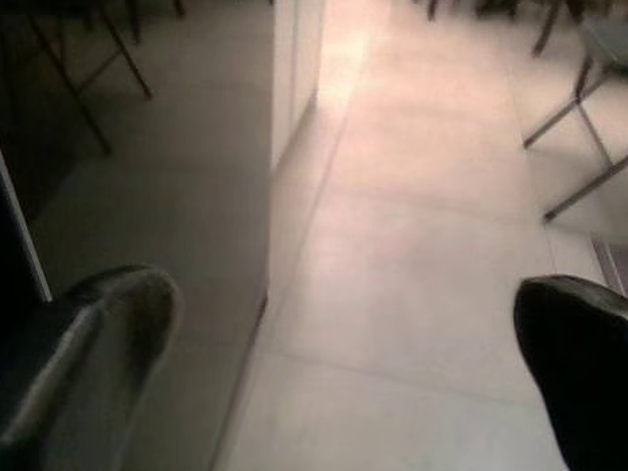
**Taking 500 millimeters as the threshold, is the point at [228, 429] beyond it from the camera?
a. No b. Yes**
b

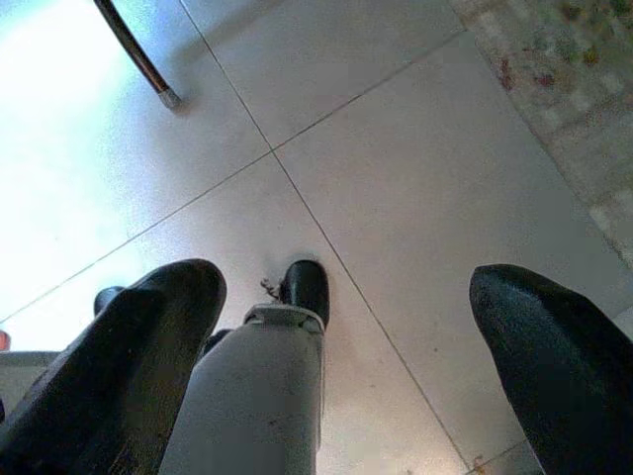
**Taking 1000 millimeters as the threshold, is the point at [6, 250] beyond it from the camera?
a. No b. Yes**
a

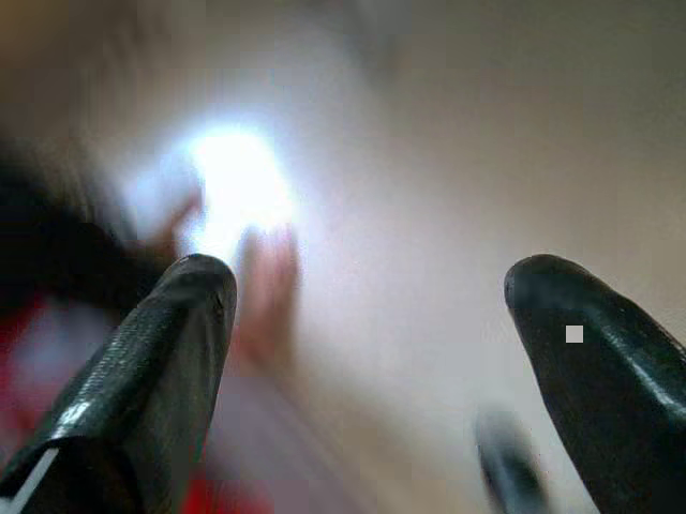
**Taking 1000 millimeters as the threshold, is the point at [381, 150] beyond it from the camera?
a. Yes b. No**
b

